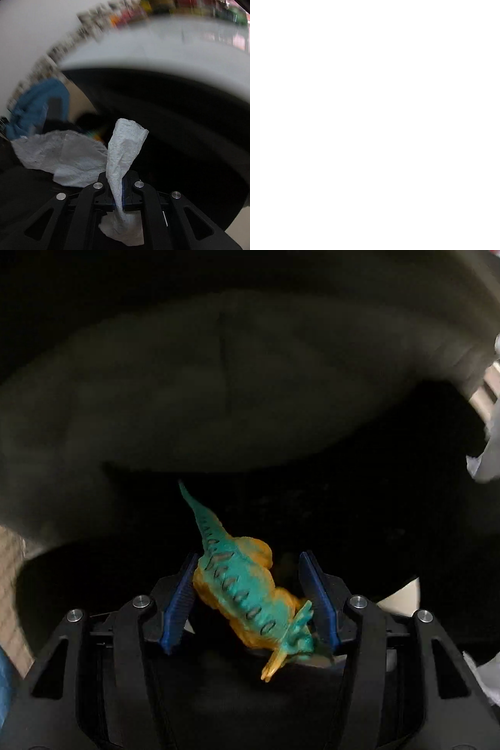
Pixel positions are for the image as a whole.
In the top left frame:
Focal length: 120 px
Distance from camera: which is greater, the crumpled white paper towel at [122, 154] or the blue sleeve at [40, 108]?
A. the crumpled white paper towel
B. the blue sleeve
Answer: B
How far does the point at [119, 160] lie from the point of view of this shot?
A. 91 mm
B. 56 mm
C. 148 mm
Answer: A
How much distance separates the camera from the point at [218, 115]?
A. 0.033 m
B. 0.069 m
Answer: B
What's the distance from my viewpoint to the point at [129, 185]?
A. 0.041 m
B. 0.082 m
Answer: B
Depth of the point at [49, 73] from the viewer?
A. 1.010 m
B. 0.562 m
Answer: A
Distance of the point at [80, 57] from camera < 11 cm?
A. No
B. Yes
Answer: A
